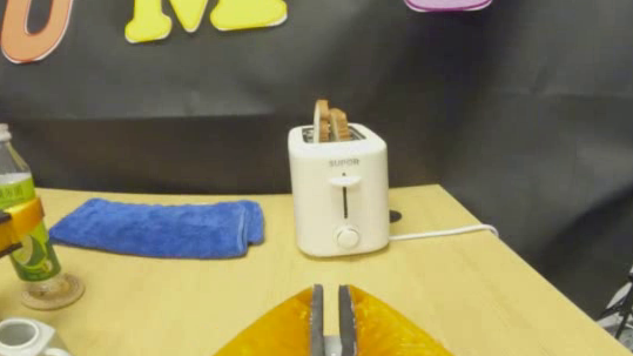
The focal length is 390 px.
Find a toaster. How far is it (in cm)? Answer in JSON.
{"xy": [338, 169], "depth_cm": 45.2}
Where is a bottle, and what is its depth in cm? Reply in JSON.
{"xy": [52, 287], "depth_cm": 34.8}
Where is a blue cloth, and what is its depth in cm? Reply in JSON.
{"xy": [176, 232], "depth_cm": 56.9}
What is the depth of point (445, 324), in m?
0.323
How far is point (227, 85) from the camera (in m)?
0.705
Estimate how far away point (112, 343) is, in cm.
29.4
